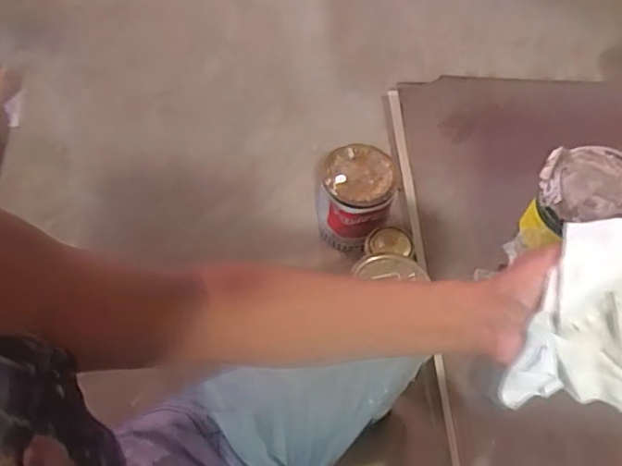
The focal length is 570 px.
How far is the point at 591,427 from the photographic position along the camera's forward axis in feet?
3.436

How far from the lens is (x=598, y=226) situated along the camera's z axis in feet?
1.193

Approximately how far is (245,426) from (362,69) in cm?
130.1

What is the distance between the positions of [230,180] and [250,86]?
1.008ft

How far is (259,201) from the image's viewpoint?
146.1 centimetres

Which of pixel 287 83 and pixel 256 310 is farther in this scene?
pixel 287 83

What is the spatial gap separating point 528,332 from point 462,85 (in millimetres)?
1188

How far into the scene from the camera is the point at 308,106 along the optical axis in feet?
5.234

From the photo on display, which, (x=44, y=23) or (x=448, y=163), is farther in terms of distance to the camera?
(x=44, y=23)

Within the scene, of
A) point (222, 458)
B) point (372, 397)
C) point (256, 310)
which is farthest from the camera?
point (372, 397)

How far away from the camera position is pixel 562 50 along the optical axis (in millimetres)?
1798

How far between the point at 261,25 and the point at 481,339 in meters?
1.526

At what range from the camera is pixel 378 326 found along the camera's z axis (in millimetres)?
425

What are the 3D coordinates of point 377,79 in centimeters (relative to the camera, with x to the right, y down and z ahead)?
(19.0, -43.9, 164.6)

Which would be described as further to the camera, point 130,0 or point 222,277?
point 130,0

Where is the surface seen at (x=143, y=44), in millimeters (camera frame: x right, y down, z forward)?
(-496, -559, 1704)

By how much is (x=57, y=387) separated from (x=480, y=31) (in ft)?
6.014

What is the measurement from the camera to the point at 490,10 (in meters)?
1.878

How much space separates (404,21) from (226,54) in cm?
62.7

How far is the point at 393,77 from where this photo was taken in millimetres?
1648

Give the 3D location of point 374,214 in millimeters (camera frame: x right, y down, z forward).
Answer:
(137, -41, 1242)

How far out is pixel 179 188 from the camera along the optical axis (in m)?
1.503

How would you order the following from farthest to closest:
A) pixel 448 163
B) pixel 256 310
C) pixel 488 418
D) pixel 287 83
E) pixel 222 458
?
pixel 287 83 → pixel 448 163 → pixel 488 418 → pixel 222 458 → pixel 256 310
